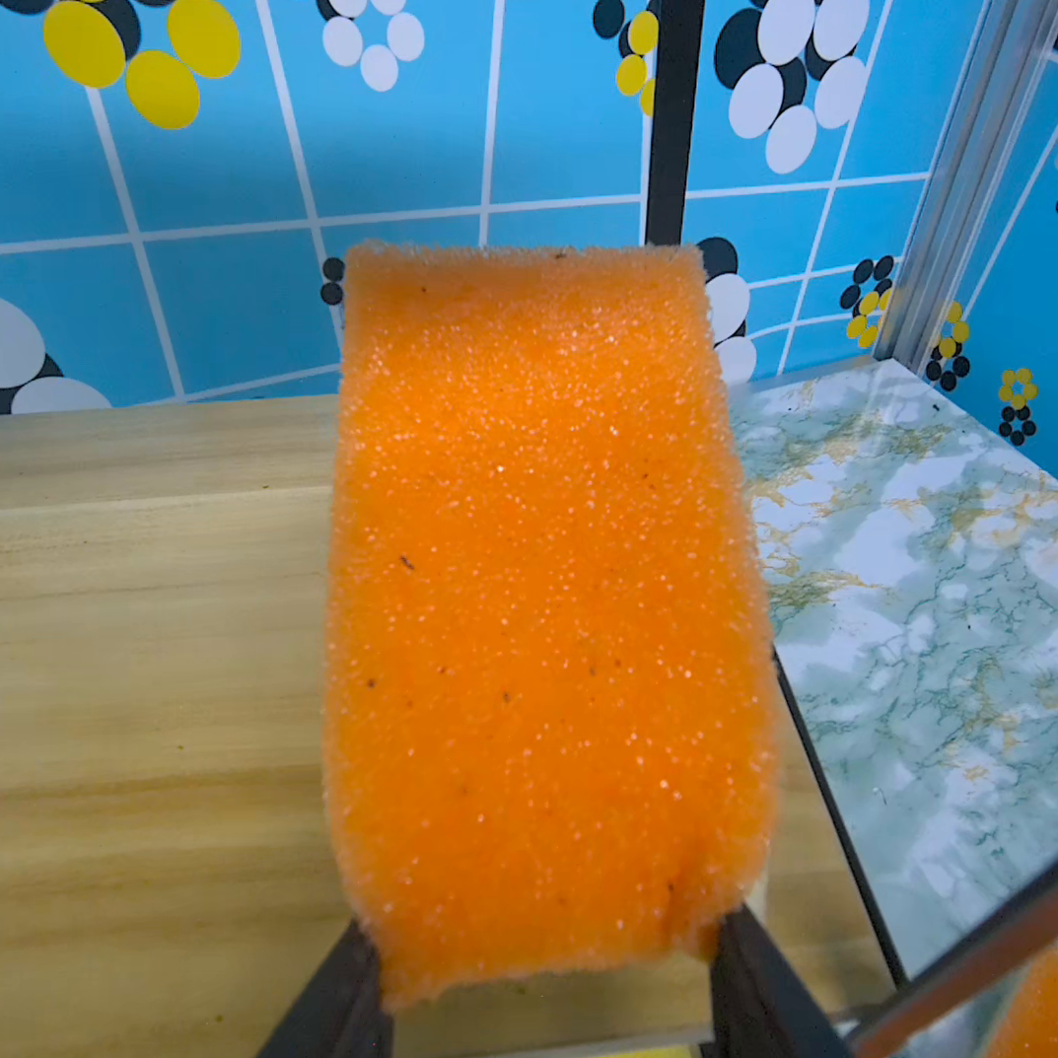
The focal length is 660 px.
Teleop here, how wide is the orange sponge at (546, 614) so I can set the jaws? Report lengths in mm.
~67 millimeters.
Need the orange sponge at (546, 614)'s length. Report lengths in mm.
~113 millimeters.
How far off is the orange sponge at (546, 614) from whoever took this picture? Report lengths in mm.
~99 millimeters.
